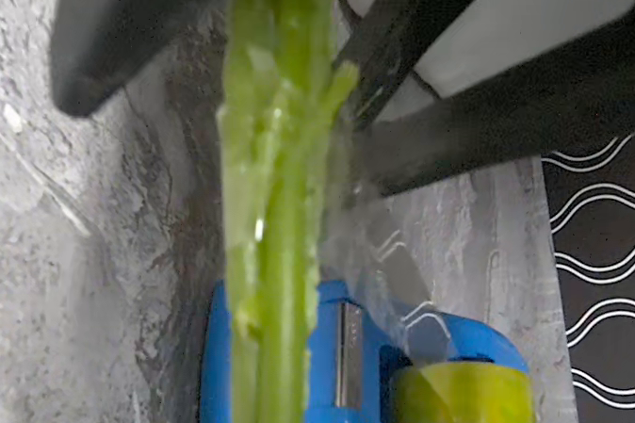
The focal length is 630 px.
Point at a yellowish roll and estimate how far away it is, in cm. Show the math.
Pixel: (460, 399)
Edges: (392, 387), (532, 411)
Size in the image = sqrt((532 - 392)^2 + (411 - 387)^2) = 142 px
True size ≈ 4.2 cm
Distance = focal length * true size / size in the image = 630 * 4.2 / 142 = 18.6 cm
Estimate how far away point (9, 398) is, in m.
0.133
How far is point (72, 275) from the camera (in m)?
0.149
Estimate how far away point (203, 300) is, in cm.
18.0
